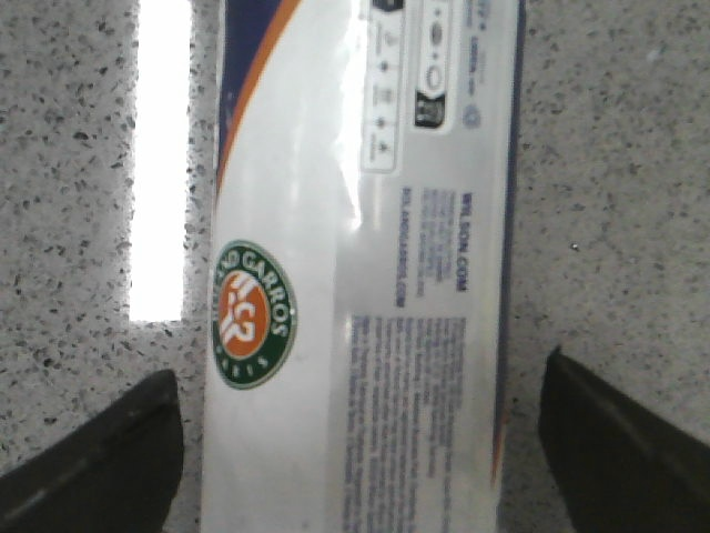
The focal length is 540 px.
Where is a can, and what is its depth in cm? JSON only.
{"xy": [355, 221], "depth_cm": 10.1}
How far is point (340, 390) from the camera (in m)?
0.102
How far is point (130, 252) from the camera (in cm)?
16.6
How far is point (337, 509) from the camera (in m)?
0.102
